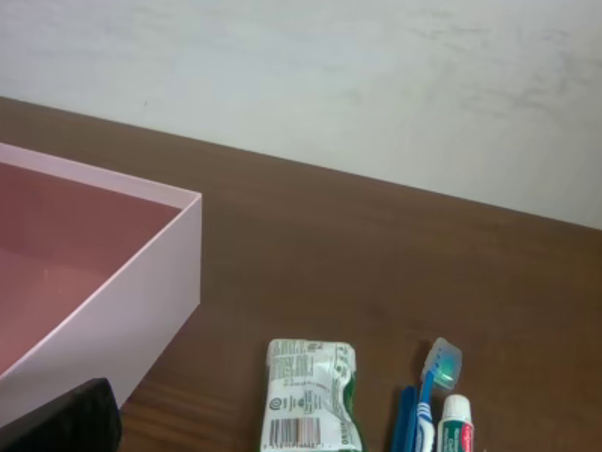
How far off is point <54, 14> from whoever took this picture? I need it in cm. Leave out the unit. 62.8
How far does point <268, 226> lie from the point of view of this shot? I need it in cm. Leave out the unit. 49.0
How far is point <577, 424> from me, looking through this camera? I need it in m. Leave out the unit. 0.312
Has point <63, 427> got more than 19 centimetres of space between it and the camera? No.
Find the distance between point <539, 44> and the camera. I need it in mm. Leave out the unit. 509
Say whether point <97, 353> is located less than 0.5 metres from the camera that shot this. Yes.
